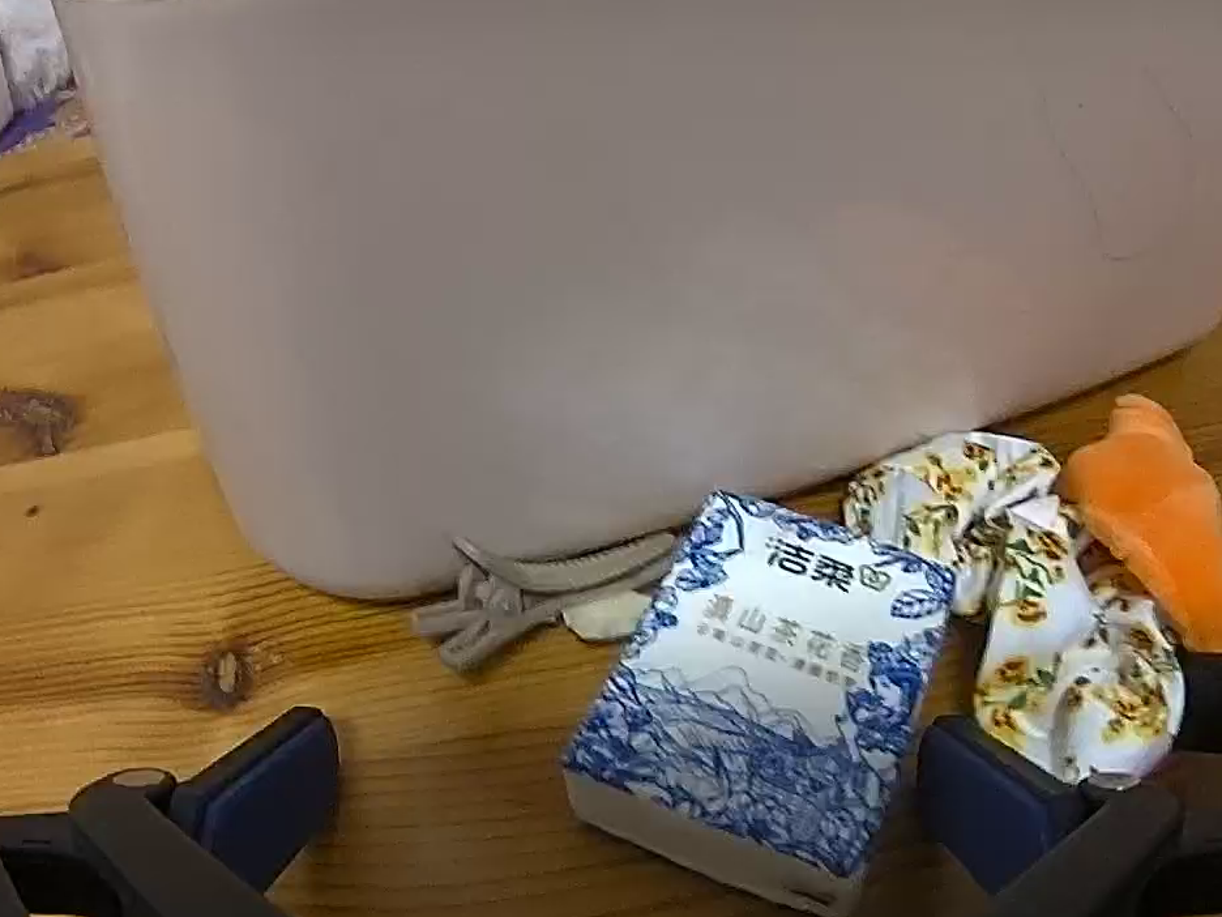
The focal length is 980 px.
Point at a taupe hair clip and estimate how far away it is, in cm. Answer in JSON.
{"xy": [526, 600], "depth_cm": 16.7}
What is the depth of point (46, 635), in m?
0.17
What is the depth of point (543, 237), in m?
0.12
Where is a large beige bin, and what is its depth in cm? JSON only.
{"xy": [629, 224], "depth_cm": 12.7}
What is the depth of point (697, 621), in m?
0.15
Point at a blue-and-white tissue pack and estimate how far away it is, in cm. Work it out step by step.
Location: (746, 696)
Opposite edges: (630, 640), (908, 757)
Size in the image = sqrt((908 - 630)^2 + (757 - 640)^2) = 302 px
True size: about 4.6 cm
Distance from the camera = focal length * true size / size in the image = 980 * 4.6 / 302 = 14.9 cm
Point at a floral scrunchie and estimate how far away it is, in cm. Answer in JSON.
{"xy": [1060, 634], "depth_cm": 15.0}
